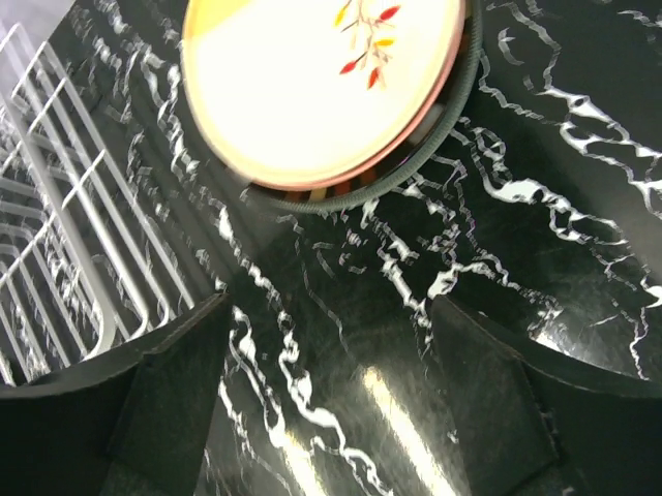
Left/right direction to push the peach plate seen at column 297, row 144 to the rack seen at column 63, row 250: left.
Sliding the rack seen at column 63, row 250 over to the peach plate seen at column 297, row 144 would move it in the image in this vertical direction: up.
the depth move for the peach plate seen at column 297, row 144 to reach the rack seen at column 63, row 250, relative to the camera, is farther
